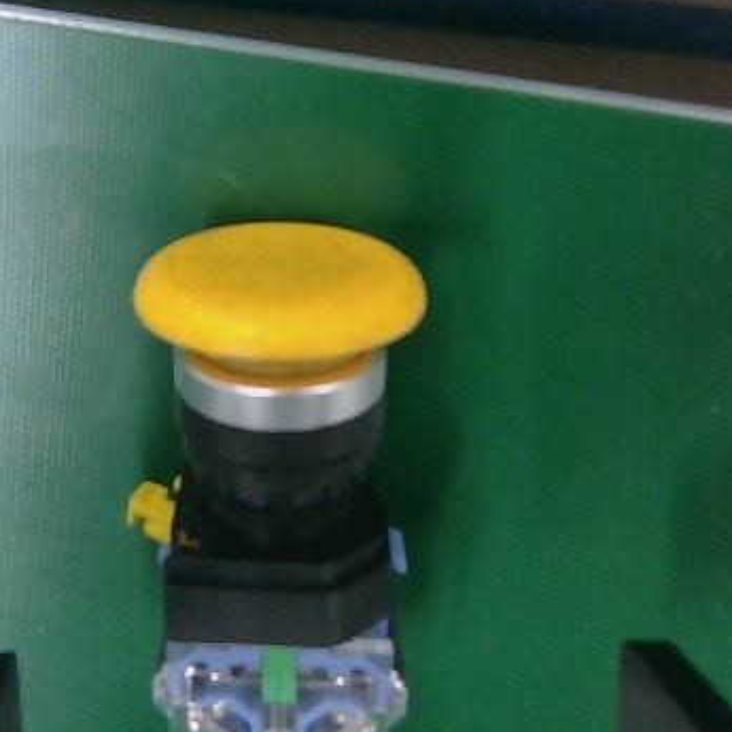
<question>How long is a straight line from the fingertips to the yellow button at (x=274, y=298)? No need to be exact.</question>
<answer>7 cm</answer>
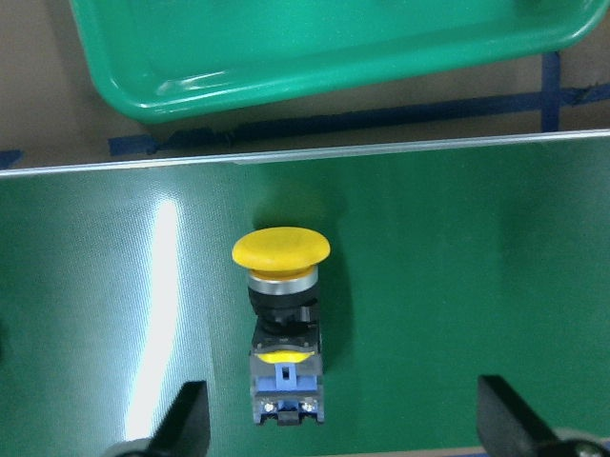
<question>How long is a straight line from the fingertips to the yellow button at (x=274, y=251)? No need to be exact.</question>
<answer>6 cm</answer>
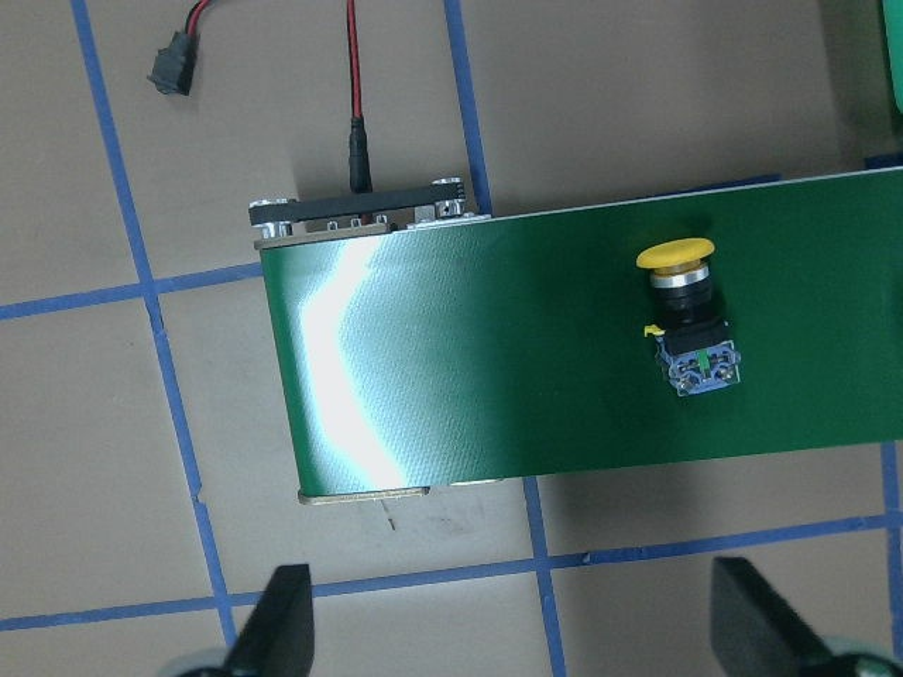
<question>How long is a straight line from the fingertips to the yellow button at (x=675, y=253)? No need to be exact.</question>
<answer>24 cm</answer>
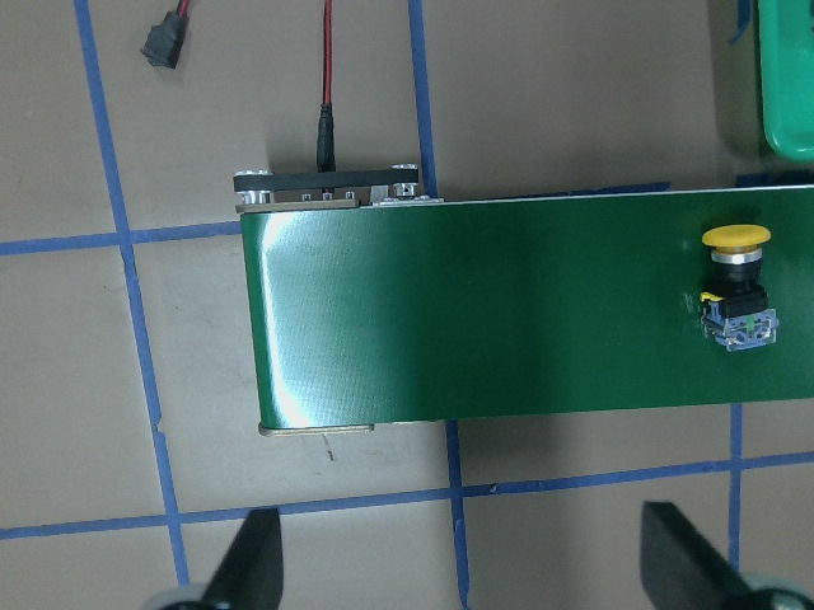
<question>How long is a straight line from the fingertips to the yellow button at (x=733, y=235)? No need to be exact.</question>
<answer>31 cm</answer>
